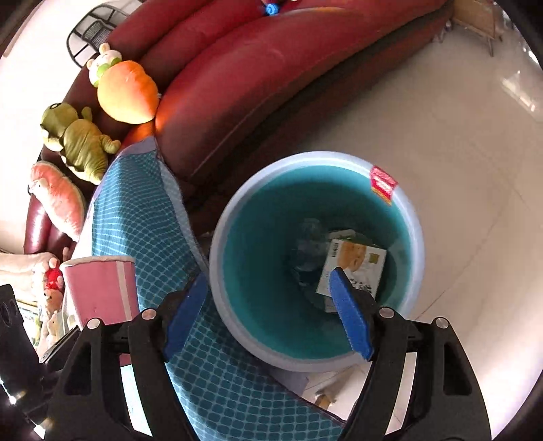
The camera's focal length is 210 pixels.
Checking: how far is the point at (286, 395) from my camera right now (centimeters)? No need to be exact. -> Approximately 17 centimetres
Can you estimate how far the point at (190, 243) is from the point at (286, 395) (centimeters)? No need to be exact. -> Approximately 28 centimetres
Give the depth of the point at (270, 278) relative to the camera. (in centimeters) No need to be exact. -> Approximately 33 centimetres
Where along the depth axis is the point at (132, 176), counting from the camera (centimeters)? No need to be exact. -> Approximately 39 centimetres
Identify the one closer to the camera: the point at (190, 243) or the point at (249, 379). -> The point at (249, 379)
